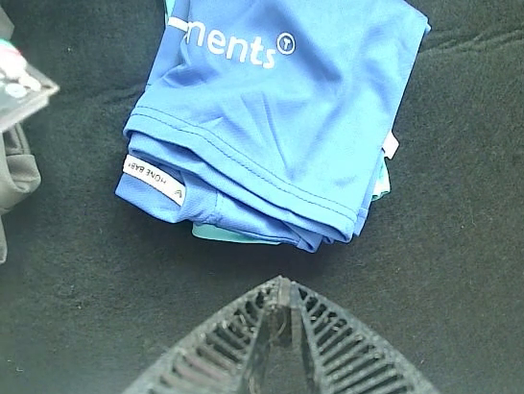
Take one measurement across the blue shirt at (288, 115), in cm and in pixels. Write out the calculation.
Actual span ≈ 15.8 cm
Opposite edges: (148, 79), (384, 140)
Apparent span = √((384 − 148)² + (140 − 79)²) = 244 px
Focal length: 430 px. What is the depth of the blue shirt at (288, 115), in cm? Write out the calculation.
Depth = focal length × actual span / apparent span = 430 × 15.8 / 244 = 27.8 cm
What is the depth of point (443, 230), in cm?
36.3
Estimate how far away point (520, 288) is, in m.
0.384
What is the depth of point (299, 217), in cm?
27.9
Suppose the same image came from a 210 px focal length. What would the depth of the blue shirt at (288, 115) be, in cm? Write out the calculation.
Depth = focal length × actual span / apparent span = 210 × 15.8 / 244 = 13.6 cm
